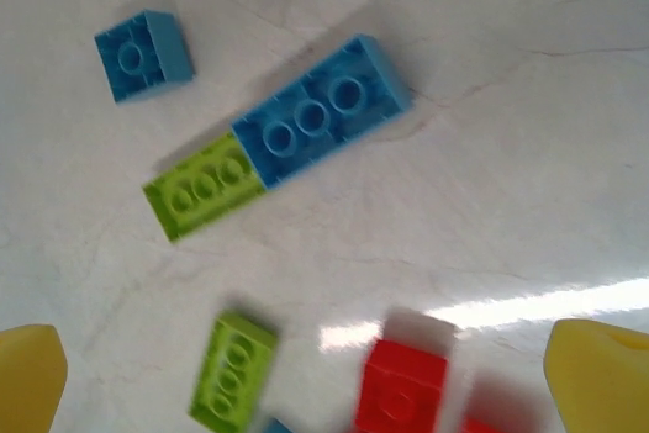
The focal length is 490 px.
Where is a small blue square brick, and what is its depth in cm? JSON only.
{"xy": [143, 52], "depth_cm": 20.5}
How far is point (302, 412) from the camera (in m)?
0.235
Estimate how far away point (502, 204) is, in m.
0.180
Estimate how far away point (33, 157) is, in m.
0.279
